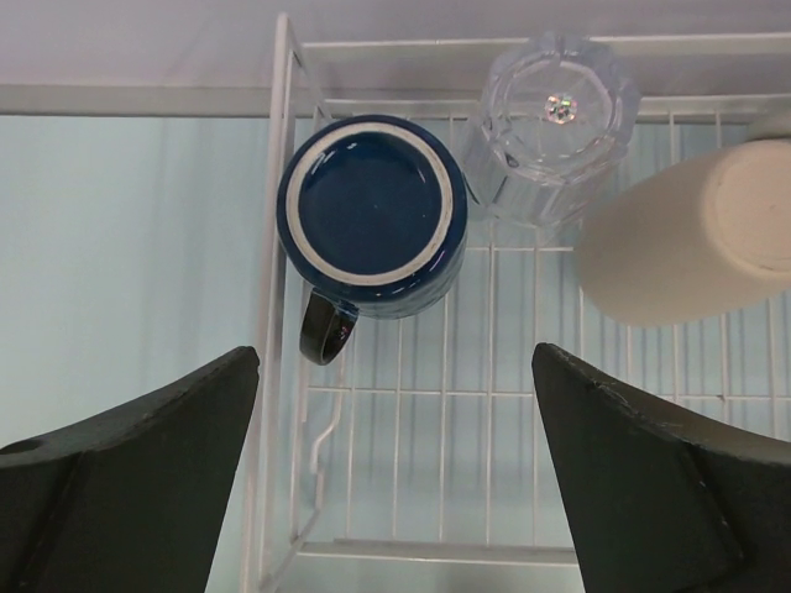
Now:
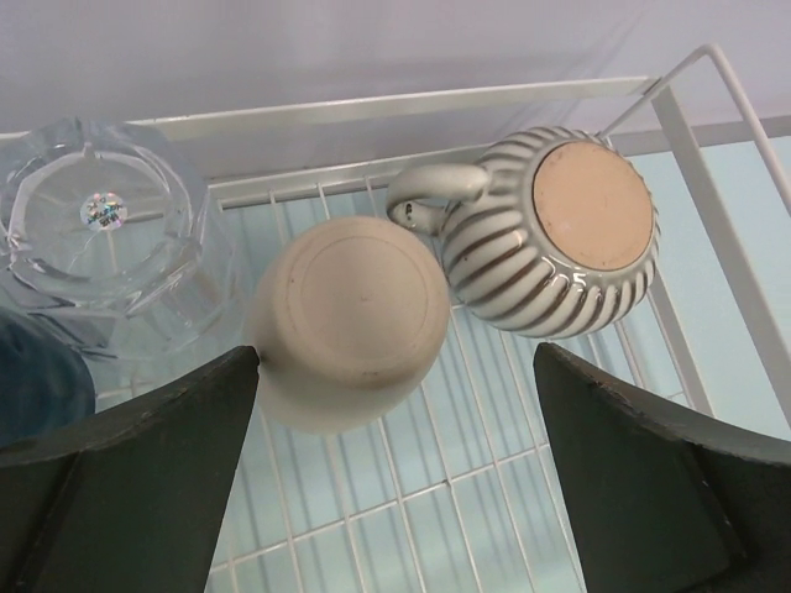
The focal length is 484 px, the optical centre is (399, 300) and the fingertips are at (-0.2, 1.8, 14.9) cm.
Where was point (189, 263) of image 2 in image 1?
[611, 159]
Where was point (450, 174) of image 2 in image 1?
out of view
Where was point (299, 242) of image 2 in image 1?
[729, 156]
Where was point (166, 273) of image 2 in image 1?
[594, 163]
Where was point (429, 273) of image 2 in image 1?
out of view
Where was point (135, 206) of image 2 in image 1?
[582, 107]
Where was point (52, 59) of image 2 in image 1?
out of view
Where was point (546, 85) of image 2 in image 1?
out of view
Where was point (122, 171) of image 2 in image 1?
[579, 78]
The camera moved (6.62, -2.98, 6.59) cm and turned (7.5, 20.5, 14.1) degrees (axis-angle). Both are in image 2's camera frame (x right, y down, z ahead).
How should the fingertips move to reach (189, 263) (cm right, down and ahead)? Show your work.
Match in image 1: (611, 159)
Lens distortion: small
Corrected for the turn = (611, 159) rotated by (-7.5, -20.5, -14.1) degrees = (395, 211)
Shift in x = 395 - 189 = 206 px
Pixels from centre = 395 - 399 = -4 px
Depth = (focal length · move right - pixels from centre · move ahead) / shift = (484 · 6.62 - (-4) · 6.59) / 206 = (3204.08 - (-26.36)) / 206 = 3230.44 / 206 = 15.7 cm
Right of the camera = (x - centre x) · depth / focal length = (189 - 399) · 15.7 / 484 = -6.8 cm
Down from the camera = (y - centre y) · depth / focal length = (263 - 300) · 15.7 / 484 = -1.2 cm
From the fingertips = (right, down, depth) - fingertips = (-6.8, -1.2, 15.7) - (-0.2, 1.8, 14.9) = (-6.6, -3.0, 0.8) cm
Between the fingers? no
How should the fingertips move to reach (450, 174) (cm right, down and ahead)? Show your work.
Match in image 1: out of view, so can't triangulate
Depth by eye ≈ 20.8 cm
Right of the camera = (x - centre x) · depth / focal length = (450 - 399) · 20.8 / 484 = 2.2 cm
Down from the camera = (y - centre y) · depth / focal length = (174 - 300) · 20.8 / 484 = -5.4 cm
From the fingertips = (right, down, depth) - fingertips = (2.2, -5.4, 20.8) - (-0.2, 1.8, 14.9) = (2.4, -7.2, 5.9) cm
Between the fingers? no
